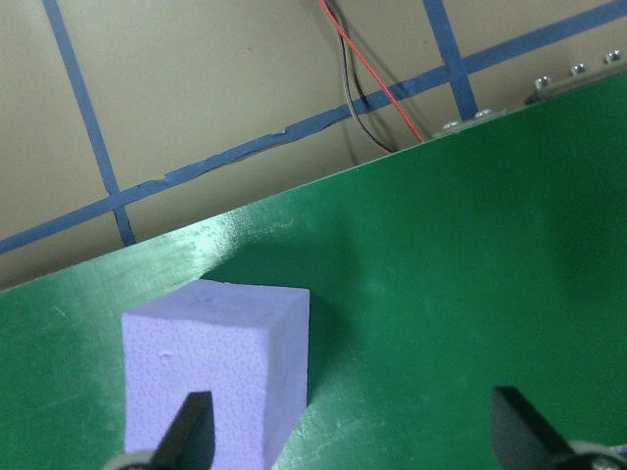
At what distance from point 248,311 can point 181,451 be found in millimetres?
76

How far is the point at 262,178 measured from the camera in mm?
288

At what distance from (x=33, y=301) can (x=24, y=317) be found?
12 millimetres

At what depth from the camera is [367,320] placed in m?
0.210

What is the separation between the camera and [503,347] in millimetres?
197

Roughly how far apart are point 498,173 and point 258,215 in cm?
10.9

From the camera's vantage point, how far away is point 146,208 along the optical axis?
0.308 m

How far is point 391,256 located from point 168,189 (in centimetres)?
17.0

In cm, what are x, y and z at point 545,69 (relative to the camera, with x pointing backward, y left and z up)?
(-24.7, -12.4, 9.0)

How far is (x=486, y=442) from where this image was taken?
0.200 meters

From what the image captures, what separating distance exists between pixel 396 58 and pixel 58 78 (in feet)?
0.763

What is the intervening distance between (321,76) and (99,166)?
166 millimetres

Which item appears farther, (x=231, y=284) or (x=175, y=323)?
(x=231, y=284)

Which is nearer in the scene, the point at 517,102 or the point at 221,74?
the point at 517,102

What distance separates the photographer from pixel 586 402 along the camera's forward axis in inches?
7.50

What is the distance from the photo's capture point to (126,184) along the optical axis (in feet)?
1.016

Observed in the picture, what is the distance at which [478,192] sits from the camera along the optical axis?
0.194m

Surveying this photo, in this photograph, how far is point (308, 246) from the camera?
0.700 feet

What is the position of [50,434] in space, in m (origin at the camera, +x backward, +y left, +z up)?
(-0.252, 0.149, -0.112)

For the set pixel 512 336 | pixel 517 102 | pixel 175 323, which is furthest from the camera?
pixel 517 102

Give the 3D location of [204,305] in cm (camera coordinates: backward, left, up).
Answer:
(-19.3, 4.8, -3.0)

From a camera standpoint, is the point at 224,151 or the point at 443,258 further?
the point at 224,151

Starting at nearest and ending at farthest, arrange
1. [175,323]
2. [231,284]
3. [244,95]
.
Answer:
[175,323] < [231,284] < [244,95]
